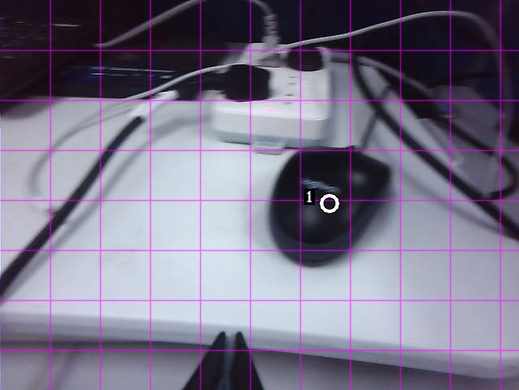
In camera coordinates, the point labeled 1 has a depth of 19.8 cm.
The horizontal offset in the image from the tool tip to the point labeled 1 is 4.2 cm right.
